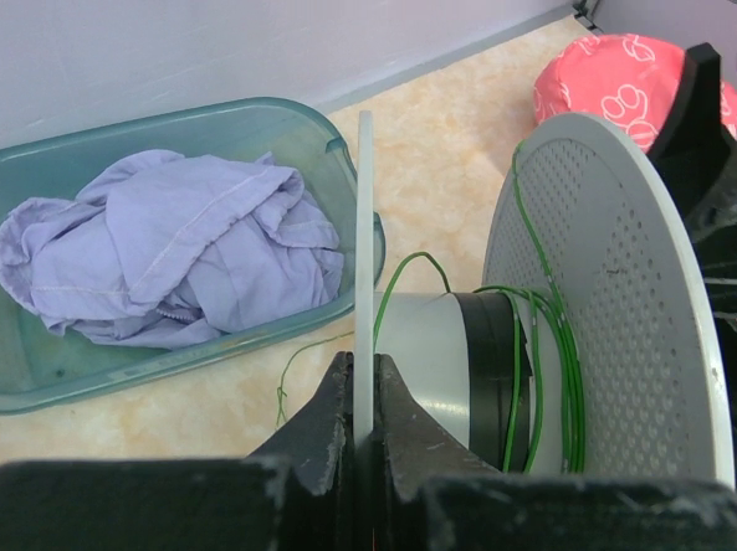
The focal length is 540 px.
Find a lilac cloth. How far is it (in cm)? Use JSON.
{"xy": [183, 255], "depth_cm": 43.7}
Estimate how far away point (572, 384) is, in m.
0.146
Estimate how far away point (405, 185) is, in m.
0.595
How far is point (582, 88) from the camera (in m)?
0.519
